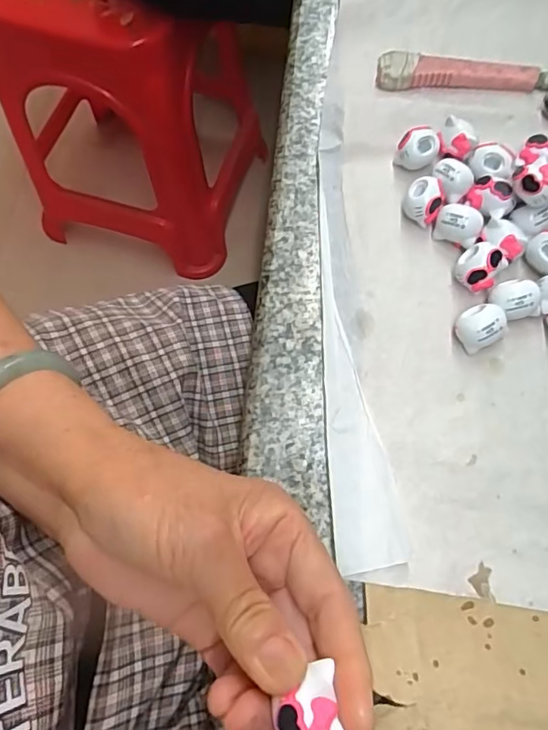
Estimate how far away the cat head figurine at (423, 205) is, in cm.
31.5
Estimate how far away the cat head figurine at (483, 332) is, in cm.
28.6
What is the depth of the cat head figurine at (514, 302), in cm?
29.1
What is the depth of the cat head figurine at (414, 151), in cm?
32.7
